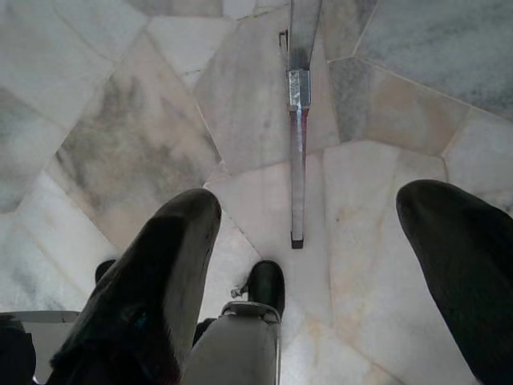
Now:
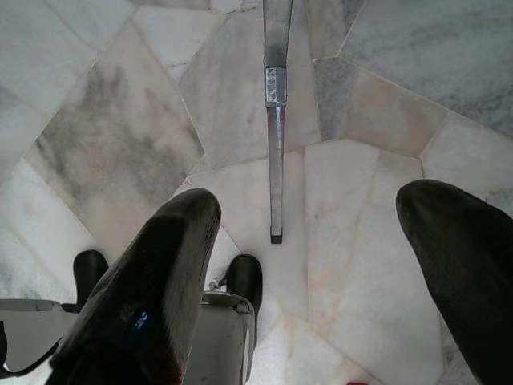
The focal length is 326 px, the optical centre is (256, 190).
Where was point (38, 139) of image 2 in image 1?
[57, 152]
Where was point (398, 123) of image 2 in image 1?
[418, 121]
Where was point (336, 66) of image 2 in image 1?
[352, 67]
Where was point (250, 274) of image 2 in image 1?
[272, 280]
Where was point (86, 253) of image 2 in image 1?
[108, 263]
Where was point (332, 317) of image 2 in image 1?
[357, 322]
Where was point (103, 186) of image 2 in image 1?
[122, 196]
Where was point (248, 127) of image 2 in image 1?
[264, 131]
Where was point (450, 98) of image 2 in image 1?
[472, 93]
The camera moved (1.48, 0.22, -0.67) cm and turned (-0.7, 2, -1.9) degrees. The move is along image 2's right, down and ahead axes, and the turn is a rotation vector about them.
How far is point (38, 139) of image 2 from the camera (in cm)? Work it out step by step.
Same point in image 1: (57, 152)
Lens distortion: small
Without the rotation = (57, 152) rotated by (0.7, -2, 1.9) degrees = (42, 140)
Shift in x = 42 - 38 = 4 px, too small to triangulate
Depth by eye ~ 67.7 cm
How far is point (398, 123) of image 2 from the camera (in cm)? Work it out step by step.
Same point in image 1: (418, 121)
Lens distortion: small
Without the rotation = (418, 121) rotated by (0.7, -2, 1.9) degrees = (407, 123)
Shift in x = 407 - 398 = 9 px, too small to triangulate
Depth by eye ~ 64.5 cm
